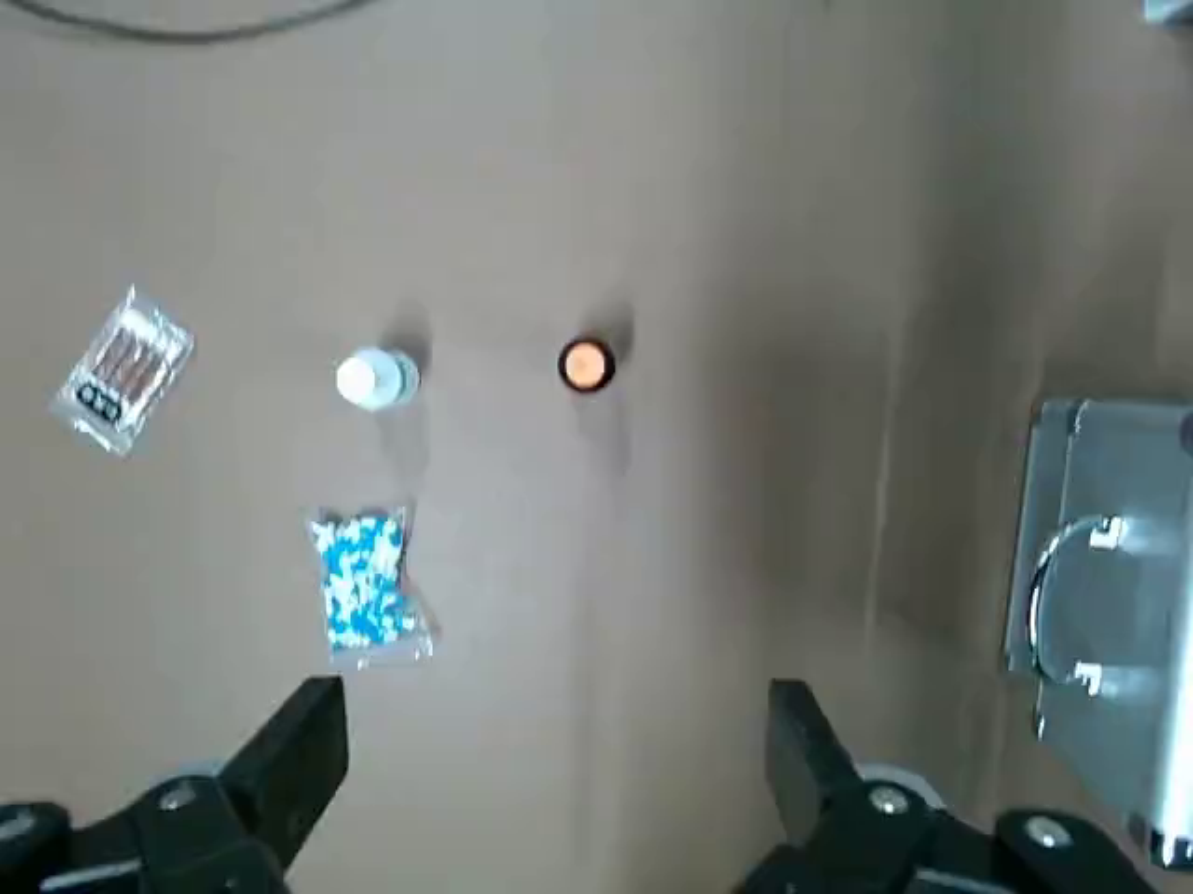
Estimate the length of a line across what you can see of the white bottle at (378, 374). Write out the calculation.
Real span ≈ 4.9 cm
Edge pixels: (378, 347), (378, 410)
Span in pixels = 410 - 347 = 63 px
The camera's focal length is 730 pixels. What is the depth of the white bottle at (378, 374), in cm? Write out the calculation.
Distance = focal length · real span / span in pixels = 730 · 4.9 / 63 = 56.8 cm
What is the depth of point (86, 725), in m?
0.668
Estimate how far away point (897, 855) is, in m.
0.085
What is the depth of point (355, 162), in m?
0.610
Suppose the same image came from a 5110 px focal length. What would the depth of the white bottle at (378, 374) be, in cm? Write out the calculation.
Distance = focal length · real span / span in pixels = 5110 · 4.9 / 63 = 397.4 cm
